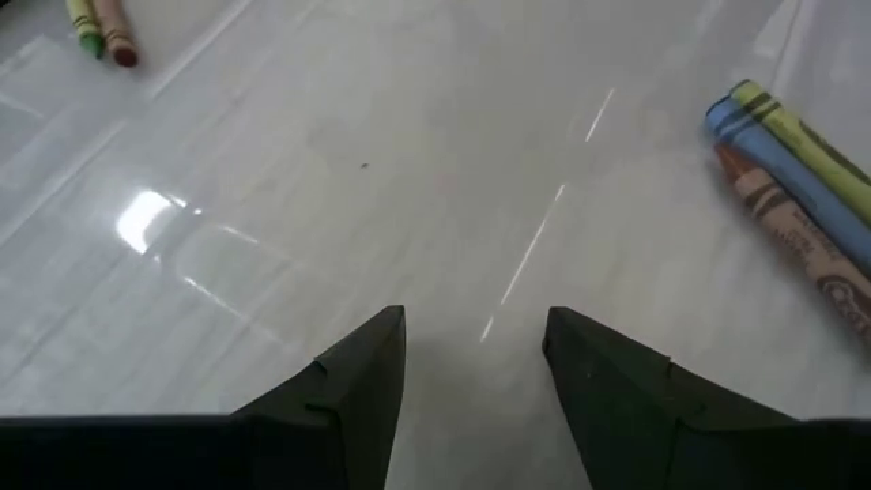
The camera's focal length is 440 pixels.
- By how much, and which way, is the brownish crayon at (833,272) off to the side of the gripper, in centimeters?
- Roughly 8.4 centimeters to the right for the brownish crayon at (833,272).
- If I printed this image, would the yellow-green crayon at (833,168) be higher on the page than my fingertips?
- Yes.
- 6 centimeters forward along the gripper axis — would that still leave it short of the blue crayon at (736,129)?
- no
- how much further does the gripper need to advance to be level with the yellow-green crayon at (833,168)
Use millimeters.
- It's 19 millimeters.
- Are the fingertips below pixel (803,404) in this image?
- No.
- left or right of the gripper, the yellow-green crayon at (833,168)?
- I'm going with right.
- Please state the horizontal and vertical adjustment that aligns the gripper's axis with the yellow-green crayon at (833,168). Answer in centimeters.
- In the end effector's frame, pointing the fingers straight at the yellow-green crayon at (833,168) calls for a shift of 9.4 centimeters to the right and 3.6 centimeters up.
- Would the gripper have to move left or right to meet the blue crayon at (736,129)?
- From what I can see, right.
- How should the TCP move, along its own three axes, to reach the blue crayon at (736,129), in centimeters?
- Using the gripper's own axes, the move from the fingertips to the blue crayon at (736,129) is 7.4 centimeters to the right, 4.5 centimeters up and 3.1 centimeters forward.
